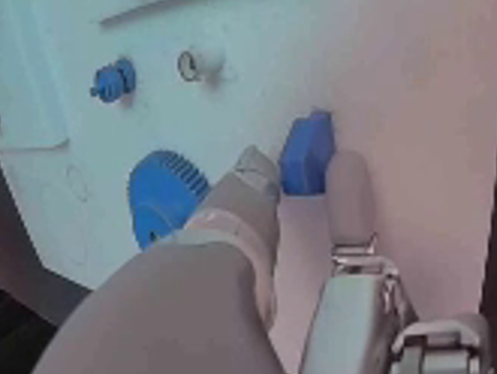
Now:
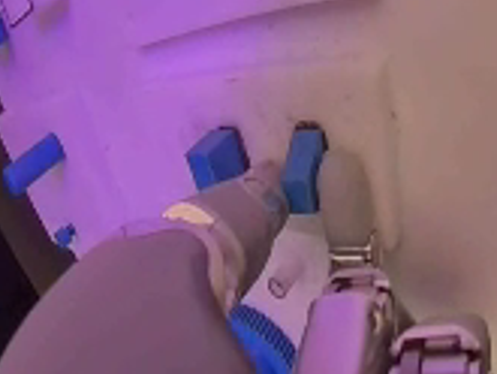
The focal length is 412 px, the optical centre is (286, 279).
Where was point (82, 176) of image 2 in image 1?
[9, 39]
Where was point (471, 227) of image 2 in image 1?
out of view
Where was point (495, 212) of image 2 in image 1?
out of view
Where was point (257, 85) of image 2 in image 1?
out of view
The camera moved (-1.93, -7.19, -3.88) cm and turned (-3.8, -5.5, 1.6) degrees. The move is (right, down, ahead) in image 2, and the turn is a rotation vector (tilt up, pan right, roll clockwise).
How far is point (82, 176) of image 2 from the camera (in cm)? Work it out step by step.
In image 1: (9, 39)
Lens distortion: too large to triangulate
Estimated depth ≈ 24.7 cm
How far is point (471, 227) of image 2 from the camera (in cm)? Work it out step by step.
In image 1: out of view, so can't triangulate
Estimated depth ≈ 12.5 cm
